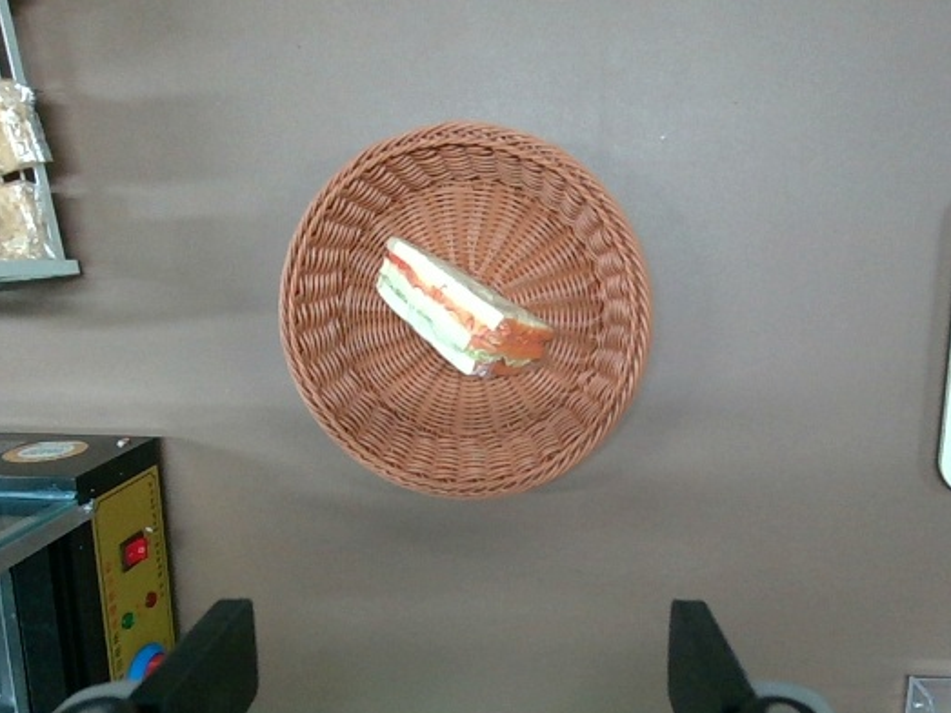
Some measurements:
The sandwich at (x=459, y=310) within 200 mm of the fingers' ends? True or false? False
